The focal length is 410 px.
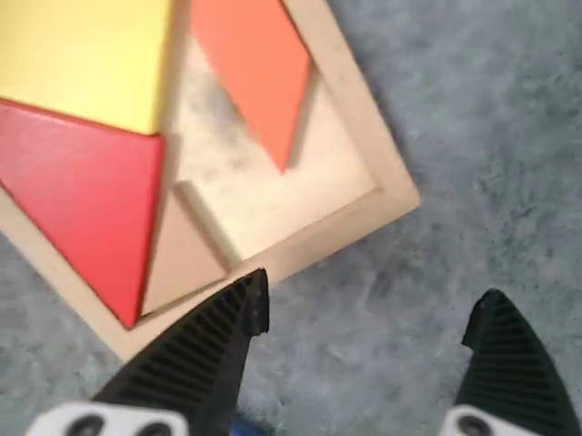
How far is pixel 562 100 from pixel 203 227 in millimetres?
127

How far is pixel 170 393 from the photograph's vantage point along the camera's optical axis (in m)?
0.08

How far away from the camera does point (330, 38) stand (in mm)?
117

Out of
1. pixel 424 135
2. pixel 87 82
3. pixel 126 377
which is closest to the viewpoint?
pixel 126 377

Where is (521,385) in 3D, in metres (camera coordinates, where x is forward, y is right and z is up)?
(0.083, 0.045, -0.034)

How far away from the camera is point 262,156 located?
0.439 ft

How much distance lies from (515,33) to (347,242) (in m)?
0.08

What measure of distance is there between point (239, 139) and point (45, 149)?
57mm

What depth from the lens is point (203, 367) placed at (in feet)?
0.29

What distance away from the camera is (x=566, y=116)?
138 mm

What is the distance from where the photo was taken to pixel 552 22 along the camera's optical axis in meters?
0.13

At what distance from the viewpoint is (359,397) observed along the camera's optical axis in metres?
0.17

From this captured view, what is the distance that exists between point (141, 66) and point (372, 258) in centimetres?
9.8

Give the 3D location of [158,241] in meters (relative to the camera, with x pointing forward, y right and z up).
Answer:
(0.139, -0.048, -0.008)

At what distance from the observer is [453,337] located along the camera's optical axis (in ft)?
0.54

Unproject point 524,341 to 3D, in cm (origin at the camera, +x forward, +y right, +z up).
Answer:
(9.4, 5.1, -2.8)

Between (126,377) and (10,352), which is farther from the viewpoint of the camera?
(10,352)

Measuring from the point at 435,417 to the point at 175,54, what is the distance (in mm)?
175

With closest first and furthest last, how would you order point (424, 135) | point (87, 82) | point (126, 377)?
point (126, 377) → point (87, 82) → point (424, 135)

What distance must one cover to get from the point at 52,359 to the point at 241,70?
0.429ft

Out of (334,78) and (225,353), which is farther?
(334,78)

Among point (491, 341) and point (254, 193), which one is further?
point (254, 193)

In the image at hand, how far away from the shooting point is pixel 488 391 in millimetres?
82
